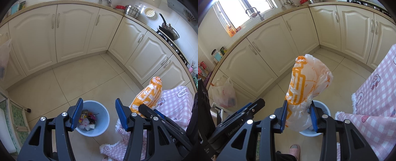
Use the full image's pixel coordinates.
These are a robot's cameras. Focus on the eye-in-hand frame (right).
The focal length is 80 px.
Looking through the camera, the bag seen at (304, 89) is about 10.0 cm away.
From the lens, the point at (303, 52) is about 106.6 cm away.
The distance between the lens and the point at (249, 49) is 58.8 cm.
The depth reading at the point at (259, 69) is 79.4 cm.
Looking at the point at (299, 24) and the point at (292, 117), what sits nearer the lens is the point at (292, 117).
